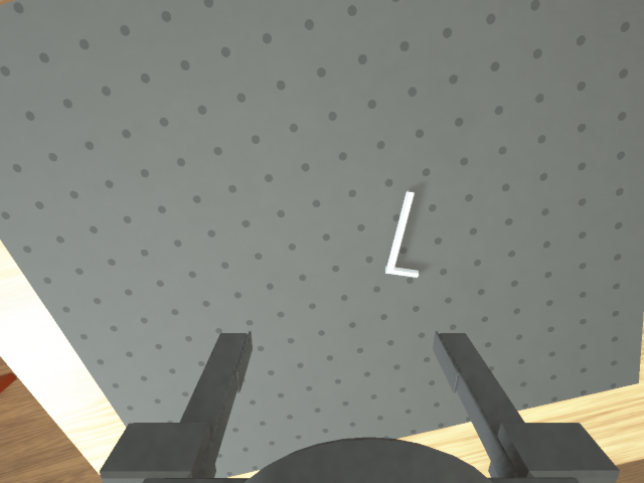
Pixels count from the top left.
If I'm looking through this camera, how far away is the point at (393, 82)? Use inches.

8.3

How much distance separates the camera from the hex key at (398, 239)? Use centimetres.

24.2

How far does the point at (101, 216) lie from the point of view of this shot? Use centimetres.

23.6

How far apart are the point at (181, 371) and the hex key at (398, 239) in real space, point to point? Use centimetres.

21.6

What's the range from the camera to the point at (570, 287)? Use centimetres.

26.6

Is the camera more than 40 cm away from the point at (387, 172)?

No

